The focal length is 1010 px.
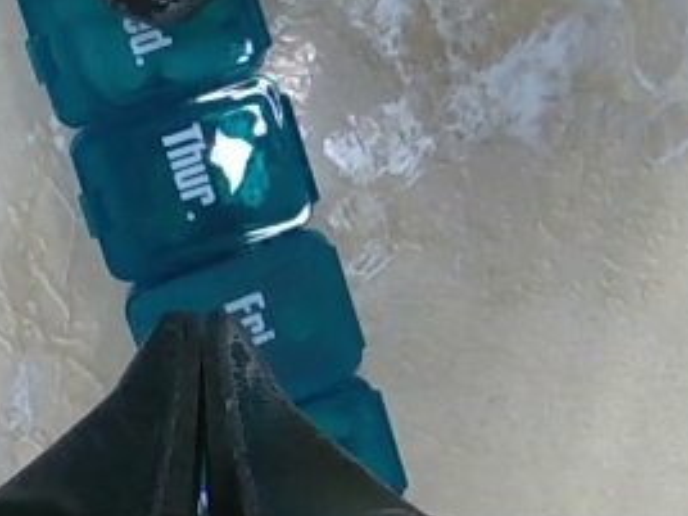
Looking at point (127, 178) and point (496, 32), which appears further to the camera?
point (496, 32)

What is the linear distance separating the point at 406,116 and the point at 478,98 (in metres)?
0.015

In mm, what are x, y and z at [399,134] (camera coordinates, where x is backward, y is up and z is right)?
(-205, 25, 11)

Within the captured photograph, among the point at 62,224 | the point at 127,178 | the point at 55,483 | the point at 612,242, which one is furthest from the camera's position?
the point at 612,242

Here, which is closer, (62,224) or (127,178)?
(127,178)

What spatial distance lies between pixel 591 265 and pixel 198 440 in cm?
13.7

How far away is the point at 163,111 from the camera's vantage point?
0.566 ft

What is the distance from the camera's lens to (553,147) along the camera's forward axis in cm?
21.2

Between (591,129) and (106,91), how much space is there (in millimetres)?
101

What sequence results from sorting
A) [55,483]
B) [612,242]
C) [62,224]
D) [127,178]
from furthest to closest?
[612,242], [62,224], [127,178], [55,483]

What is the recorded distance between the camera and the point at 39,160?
19.2cm

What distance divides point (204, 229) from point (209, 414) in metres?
0.077

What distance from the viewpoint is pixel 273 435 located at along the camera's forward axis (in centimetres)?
9.8

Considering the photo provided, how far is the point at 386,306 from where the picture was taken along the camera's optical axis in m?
0.211

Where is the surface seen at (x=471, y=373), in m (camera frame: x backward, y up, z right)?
(-0.217, -0.024, 0.026)

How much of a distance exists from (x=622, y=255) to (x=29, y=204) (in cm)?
12.2

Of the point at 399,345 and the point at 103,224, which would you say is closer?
the point at 103,224

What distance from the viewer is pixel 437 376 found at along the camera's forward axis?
8.50 inches

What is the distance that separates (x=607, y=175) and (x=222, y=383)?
127mm

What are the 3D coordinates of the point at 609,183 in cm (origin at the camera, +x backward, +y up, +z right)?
(-21.6, 1.6, 5.4)

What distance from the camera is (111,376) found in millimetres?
202

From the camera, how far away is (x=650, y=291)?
22.2 cm

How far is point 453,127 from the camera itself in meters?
0.207
